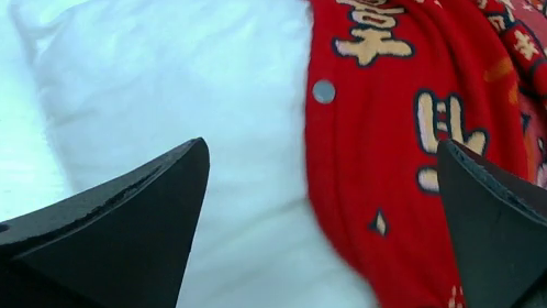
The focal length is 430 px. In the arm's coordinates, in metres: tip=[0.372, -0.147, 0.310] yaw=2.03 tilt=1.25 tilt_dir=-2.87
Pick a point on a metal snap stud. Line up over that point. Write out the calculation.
Metal snap stud: pixel (324, 91)
Spot straight below the gripper: (179, 202)
Offset right in the picture ≈ 0.048 m
Offset up in the picture ≈ 0.057 m
Picture right, in the arm's axes = (cos(yaw), sin(yaw)) = (cos(2.03), sin(2.03)) = (-0.443, 0.896)
Picture up, in the arm's axes = (-sin(yaw), cos(yaw)) = (-0.896, -0.443)
Move = offset right * picture right + offset up * picture up = 0.048 * (-0.443, 0.896) + 0.057 * (-0.896, -0.443) = (-0.072, 0.018) m
Goal = tip + move = (0.372, -0.147) + (-0.072, 0.018) = (0.300, -0.129) m
Distance to move = sqrt((-0.072)^2 + 0.018^2) = 0.074 m
Lined up before moving (within 0.02 m)? 0.074 >= 0.02, so no
